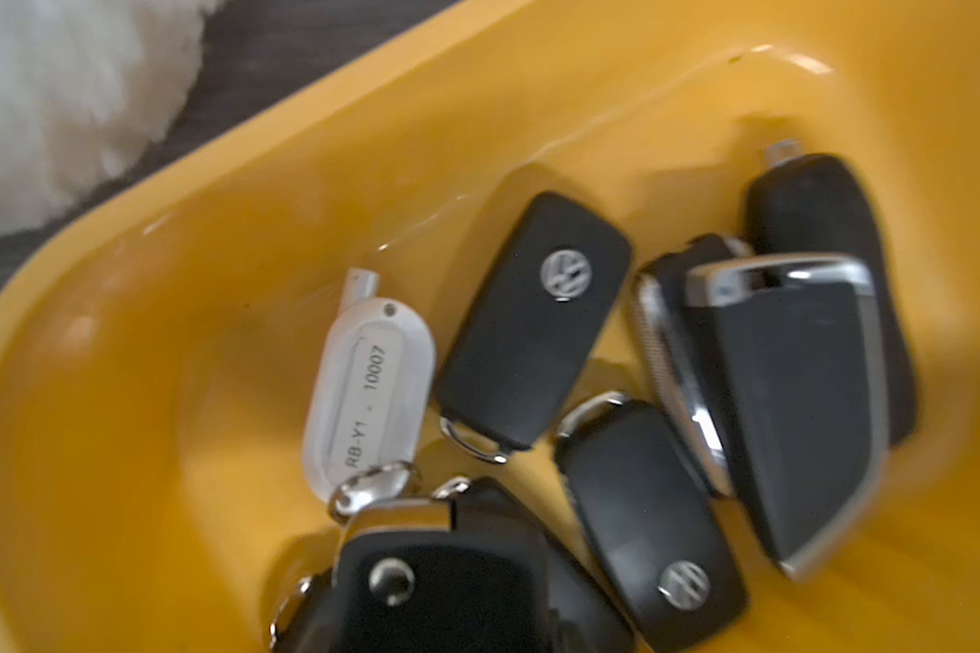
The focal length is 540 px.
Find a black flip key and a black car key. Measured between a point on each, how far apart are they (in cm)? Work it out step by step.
Black flip key: at (784, 313), depth: about 13.3 cm
Black car key: at (545, 299), depth: about 14.0 cm
Difference across the image: about 5.8 cm
Depth difference = 14.0 - 13.3 = 0.7 cm
Total distance = sqrt(difference across the image^2 + depth difference^2) = sqrt(5.8^2 + 0.7^2) = 5.8 cm
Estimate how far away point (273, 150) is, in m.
0.092
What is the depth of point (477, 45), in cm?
9.5
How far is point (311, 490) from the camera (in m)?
0.146
